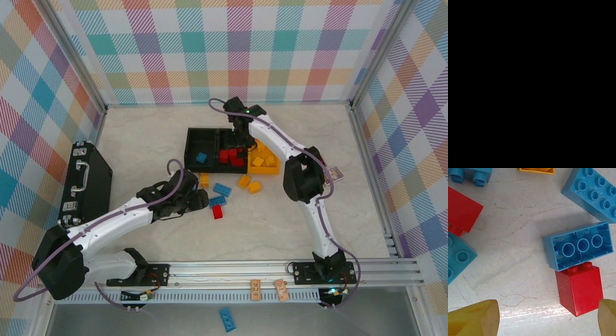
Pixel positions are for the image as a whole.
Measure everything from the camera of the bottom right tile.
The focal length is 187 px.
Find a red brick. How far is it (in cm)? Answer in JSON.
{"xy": [579, 288], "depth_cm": 16.4}
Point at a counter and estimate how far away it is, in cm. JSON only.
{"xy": [516, 219], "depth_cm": 17.3}
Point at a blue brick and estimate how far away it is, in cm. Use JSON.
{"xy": [578, 246], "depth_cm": 18.1}
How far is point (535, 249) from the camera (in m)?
0.181
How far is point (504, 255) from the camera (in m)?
0.170
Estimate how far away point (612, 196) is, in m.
0.189
